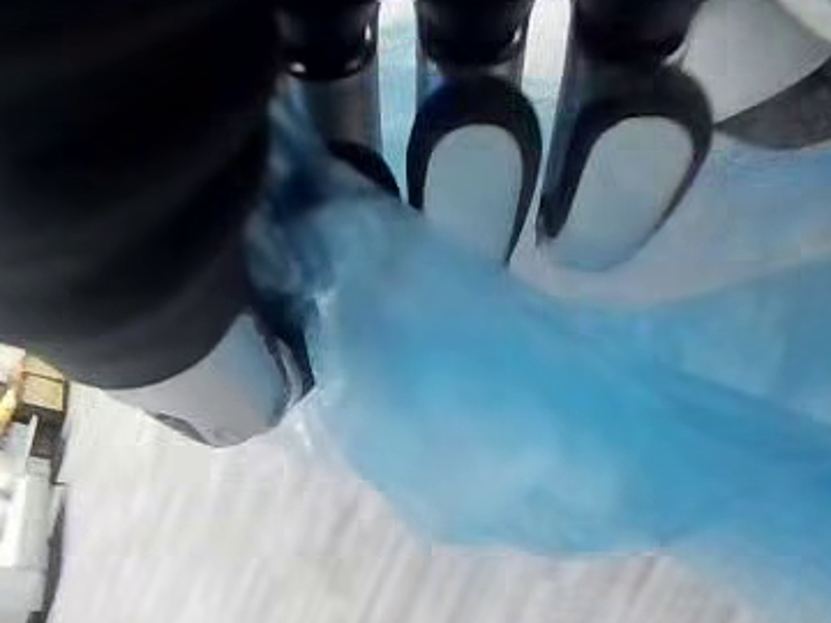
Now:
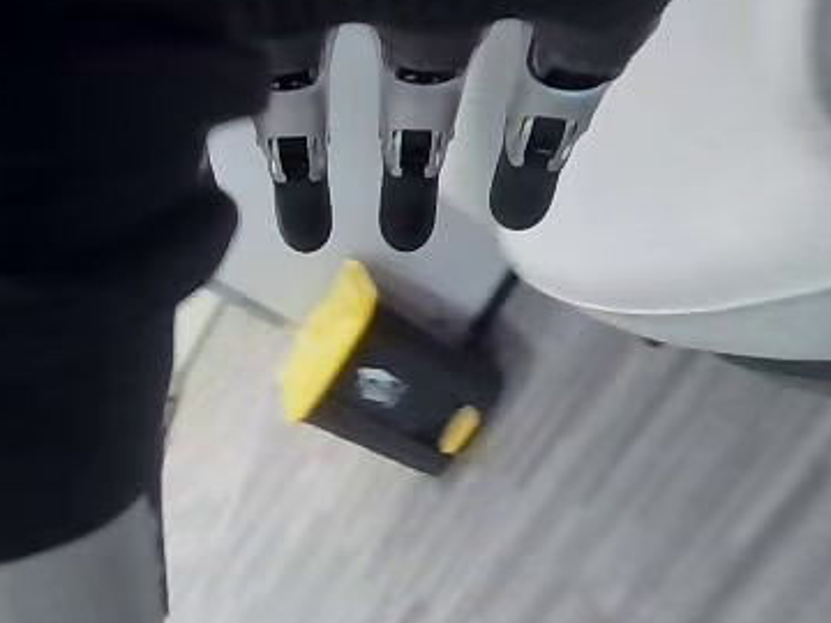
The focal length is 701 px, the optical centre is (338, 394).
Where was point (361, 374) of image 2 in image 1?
hidden
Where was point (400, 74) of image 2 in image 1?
on the gripper
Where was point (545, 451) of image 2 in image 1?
hidden
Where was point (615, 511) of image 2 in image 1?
hidden
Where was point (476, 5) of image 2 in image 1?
on the gripper
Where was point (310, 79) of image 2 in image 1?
on the gripper
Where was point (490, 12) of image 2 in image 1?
on the gripper
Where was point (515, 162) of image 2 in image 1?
on the gripper
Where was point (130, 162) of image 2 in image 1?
on the gripper
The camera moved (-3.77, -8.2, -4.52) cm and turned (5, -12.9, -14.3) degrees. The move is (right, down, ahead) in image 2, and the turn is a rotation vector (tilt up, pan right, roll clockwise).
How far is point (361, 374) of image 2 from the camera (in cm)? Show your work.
Same point in image 1: hidden, so can't triangulate
Depth by eye ≈ 125.0 cm
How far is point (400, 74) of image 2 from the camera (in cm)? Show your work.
Same point in image 1: it moves with the camera, so can't triangulate
Depth by eye ≈ 11.0 cm
